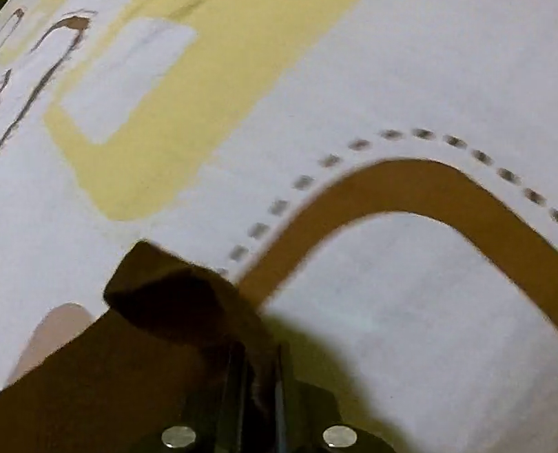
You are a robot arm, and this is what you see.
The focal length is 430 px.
Query: camera to point x=107, y=442 distance pls
Result: From the lens, point x=107, y=442 is about 146 millimeters away.
Query: Checking: how far is point x=299, y=133 from my camera right now?
Result: In camera coordinates, point x=299, y=133 has a depth of 175 millimeters.
Query: please estimate depth for point x=442, y=303
Result: Measured from the camera, point x=442, y=303 is 120 millimeters away.
